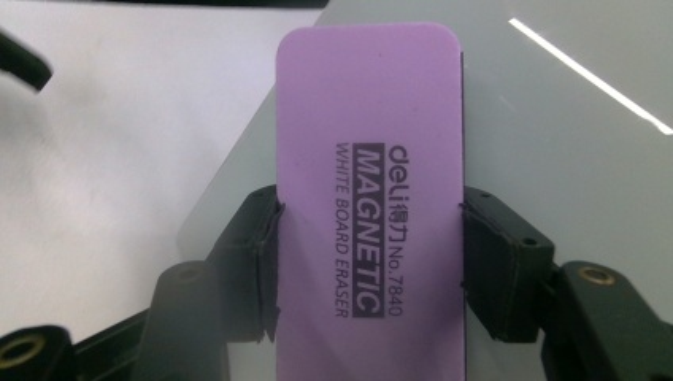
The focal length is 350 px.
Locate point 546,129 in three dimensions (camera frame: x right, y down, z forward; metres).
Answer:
(0.065, -0.019, 0.105)

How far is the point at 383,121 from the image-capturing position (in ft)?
0.27

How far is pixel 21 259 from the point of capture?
19.7 cm

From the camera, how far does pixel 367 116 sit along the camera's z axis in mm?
82

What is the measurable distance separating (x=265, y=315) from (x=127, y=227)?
0.647 feet

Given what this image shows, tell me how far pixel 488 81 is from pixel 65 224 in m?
0.25

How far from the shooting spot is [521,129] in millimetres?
108

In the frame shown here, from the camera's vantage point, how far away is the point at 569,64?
0.335 ft

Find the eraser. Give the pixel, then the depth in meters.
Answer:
(369, 207), 0.080 meters

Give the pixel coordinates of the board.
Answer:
[572, 159]

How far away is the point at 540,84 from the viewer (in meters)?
0.11

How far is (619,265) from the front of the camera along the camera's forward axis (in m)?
0.10

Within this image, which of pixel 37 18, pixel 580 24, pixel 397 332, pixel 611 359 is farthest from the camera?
pixel 37 18

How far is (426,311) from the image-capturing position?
0.255 feet

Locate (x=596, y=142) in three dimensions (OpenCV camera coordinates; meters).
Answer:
(0.075, -0.014, 0.099)

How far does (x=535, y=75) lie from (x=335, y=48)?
0.218 feet

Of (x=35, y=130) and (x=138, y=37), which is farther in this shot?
(x=138, y=37)

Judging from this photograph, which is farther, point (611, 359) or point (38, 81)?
point (38, 81)

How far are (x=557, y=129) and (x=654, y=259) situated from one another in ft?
0.14
